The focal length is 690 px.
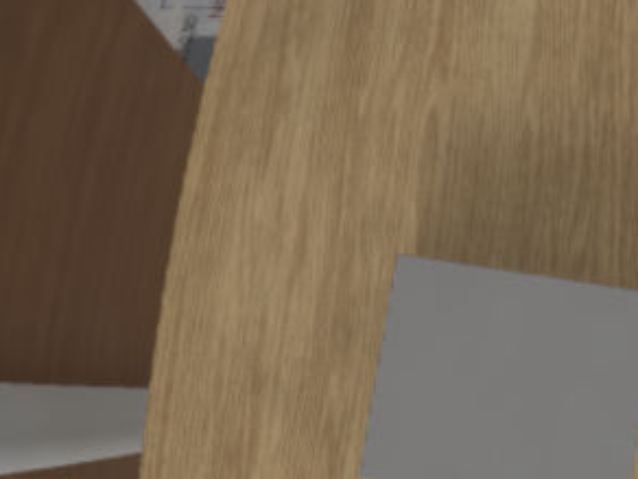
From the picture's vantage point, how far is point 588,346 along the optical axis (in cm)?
36.2

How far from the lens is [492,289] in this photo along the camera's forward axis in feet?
1.25

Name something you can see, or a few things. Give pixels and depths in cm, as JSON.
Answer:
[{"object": "box", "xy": [510, 386], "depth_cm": 36.7}]

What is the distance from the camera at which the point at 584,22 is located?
1.565 ft

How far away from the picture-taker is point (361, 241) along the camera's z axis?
1.562ft

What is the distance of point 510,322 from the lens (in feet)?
1.23

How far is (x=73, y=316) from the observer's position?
836mm

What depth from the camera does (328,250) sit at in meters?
0.48
